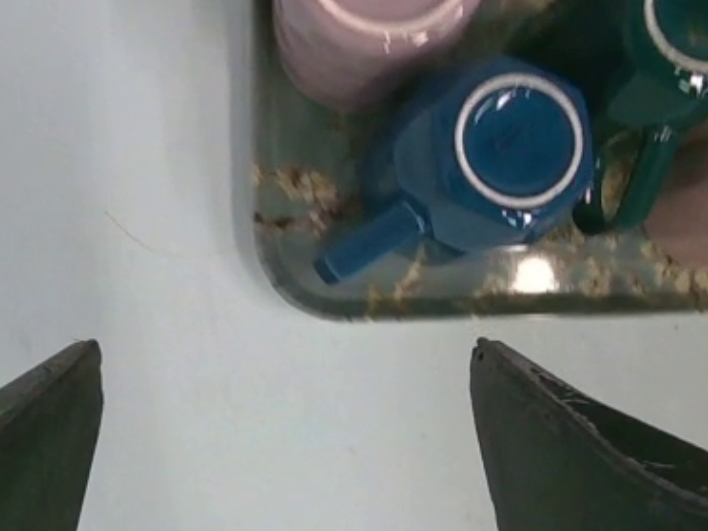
Does the point at 58,377 lie farther from the camera than the point at 629,31? (yes/no) No
how far away is the point at 688,465 from the camera in this shot
Answer in centimeters. 8.8 cm
Work out how far the point at 271,141 is from the camera's viewpoint. Answer in centimeters. 36.9 cm
Could you work out the distance between the point at 58,377 and the point at 271,141 (centimeters)? 26.2 cm
